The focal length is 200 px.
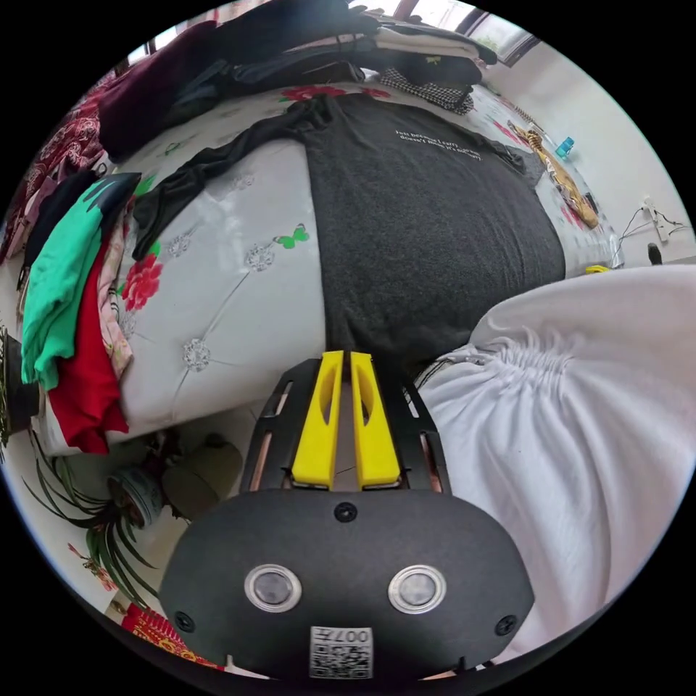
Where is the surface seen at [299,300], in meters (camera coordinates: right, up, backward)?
(-0.048, 0.050, -0.185)

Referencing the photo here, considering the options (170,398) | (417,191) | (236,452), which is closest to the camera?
(170,398)

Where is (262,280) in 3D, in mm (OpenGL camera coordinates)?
(-85, 70, -179)

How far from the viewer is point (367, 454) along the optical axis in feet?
0.222

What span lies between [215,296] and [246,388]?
0.320 ft

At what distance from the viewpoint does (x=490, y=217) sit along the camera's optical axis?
22.9 cm

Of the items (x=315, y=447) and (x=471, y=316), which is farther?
(x=471, y=316)

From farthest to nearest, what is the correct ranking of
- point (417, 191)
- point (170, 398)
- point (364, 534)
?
point (417, 191) → point (170, 398) → point (364, 534)

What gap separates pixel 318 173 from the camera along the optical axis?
0.643ft

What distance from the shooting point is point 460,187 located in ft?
0.732

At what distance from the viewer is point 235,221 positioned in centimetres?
18.0

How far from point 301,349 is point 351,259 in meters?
0.104

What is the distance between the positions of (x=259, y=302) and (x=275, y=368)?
0.064m

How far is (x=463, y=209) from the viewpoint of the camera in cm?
22.1

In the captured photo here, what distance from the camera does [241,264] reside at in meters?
0.177

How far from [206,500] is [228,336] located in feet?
2.677

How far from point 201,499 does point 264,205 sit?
925mm

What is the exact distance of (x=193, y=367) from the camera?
0.542ft

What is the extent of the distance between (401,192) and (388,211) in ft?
0.141

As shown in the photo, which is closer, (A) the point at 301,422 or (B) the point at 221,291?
(A) the point at 301,422

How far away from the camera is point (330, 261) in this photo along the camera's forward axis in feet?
0.627

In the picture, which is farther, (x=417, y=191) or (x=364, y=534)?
(x=417, y=191)

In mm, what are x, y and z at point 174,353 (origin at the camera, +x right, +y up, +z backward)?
(-179, 0, -161)
